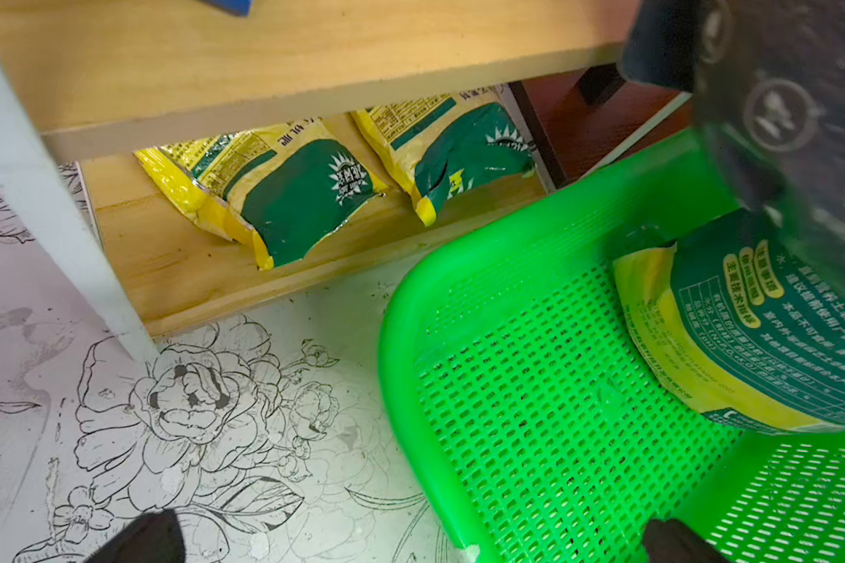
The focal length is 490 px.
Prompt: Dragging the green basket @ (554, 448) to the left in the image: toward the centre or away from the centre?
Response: toward the centre

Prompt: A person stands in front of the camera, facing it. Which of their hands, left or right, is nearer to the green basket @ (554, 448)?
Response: left

